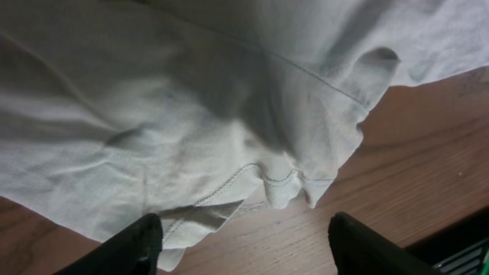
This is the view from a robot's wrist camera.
Aiming the end effector at the cream fabric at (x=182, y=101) requires, in the camera image, a move up.
Lining my fingers up with the cream fabric takes a sideways move of 1 inch to the left.
In this image, the depth of the cream fabric is roughly 5 inches.
